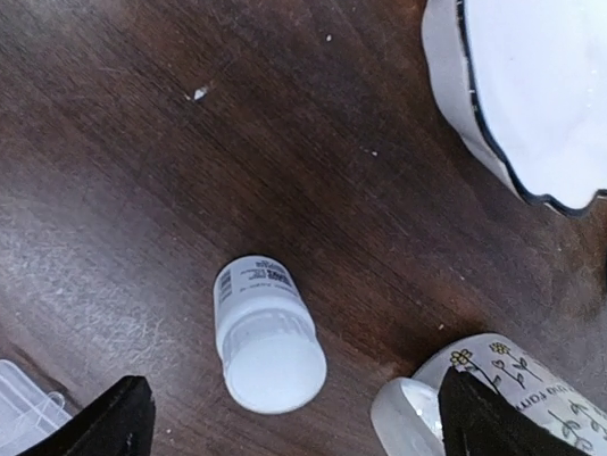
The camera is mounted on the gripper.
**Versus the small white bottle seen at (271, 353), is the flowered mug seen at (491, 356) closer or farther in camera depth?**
Farther.

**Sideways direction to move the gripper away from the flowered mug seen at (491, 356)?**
Left.

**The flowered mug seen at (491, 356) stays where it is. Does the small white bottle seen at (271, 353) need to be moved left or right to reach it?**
Right.

